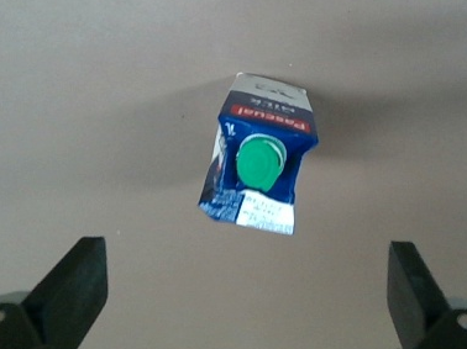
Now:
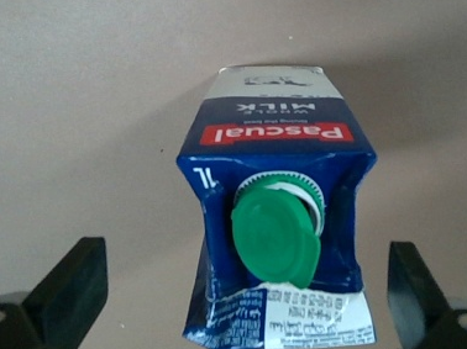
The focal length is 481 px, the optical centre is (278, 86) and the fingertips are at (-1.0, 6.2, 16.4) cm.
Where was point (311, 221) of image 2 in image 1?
[278, 165]
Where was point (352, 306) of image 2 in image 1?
[286, 211]
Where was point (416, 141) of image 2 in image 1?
[357, 155]
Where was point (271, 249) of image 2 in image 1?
[254, 172]
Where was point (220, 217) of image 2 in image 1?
[232, 151]
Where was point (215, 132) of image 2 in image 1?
[238, 108]
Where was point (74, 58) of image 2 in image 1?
[143, 38]
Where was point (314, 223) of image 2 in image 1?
[279, 166]
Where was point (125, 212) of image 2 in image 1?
[146, 152]
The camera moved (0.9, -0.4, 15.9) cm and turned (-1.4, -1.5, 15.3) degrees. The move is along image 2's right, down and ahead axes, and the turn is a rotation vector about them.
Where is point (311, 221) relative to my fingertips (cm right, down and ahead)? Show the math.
Match in image 1: (278, 165)
Lens distortion: small
With the camera's turn undone = (278, 165) rotated by (1.4, 1.5, -15.3) degrees = (310, 149)
Disparity in y = 149 - 221 = -72 px
Pixels from centre = 149 - 86 = 63 px
Depth = (focal length * move down - pixels from centre * move ahead) / disparity = (481 * (-0.4) - 63 * 15.9) / (-72) = (-192.4 - 1001.7) / (-72) = -1194.1 / (-72) = 16.6 cm
Right of the camera = (x - centre x) * depth / focal length = (311 - 278) * 16.6 / 481 = 1.1 cm
Down from the camera = (y - centre y) * depth / focal length = (221 - 86) * 16.6 / 481 = 4.7 cm
Offset = (right, down, depth) - fingertips = (1.1, 4.7, 16.6) - (-1.0, 6.2, 16.4) = (2.1, -1.5, 0.2) cm
Between the fingers? maybe
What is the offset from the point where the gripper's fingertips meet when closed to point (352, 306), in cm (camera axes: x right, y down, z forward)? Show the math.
Match in image 1: (286, 211)
Lens distortion: small
With the camera's turn undone = (286, 211) rotated by (1.4, 1.5, -15.3) degrees = (329, 191)
Disparity in y = 191 - 306 = -115 px
Pixels from centre = 191 - 86 = 105 px
Depth = (focal length * move down - pixels from centre * move ahead) / disparity = (481 * (-0.4) - 105 * 15.9) / (-115) = (-192.4 - 1669.5) / (-115) = -1861.9 / (-115) = 16.2 cm
Right of the camera = (x - centre x) * depth / focal length = (352 - 278) * 16.2 / 481 = 2.5 cm
Down from the camera = (y - centre y) * depth / focal length = (306 - 86) * 16.2 / 481 = 7.4 cm
Offset = (right, down, depth) - fingertips = (2.5, 7.4, 16.2) - (-1.0, 6.2, 16.4) = (3.5, 1.2, -0.2) cm
Between the fingers? maybe
